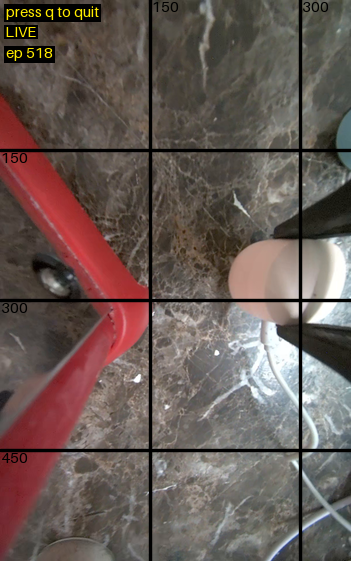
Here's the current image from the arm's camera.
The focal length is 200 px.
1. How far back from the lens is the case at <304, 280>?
Approximately 81 mm
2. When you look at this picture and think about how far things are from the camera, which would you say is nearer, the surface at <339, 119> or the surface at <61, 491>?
The surface at <339, 119>
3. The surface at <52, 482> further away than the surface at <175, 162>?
Yes
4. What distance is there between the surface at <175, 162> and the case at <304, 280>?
Approximately 95 mm
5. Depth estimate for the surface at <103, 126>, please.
Approximately 114 mm
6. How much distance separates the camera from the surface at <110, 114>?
Approximately 113 mm
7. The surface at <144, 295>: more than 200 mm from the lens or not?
No
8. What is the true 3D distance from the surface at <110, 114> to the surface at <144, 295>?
Approximately 106 mm
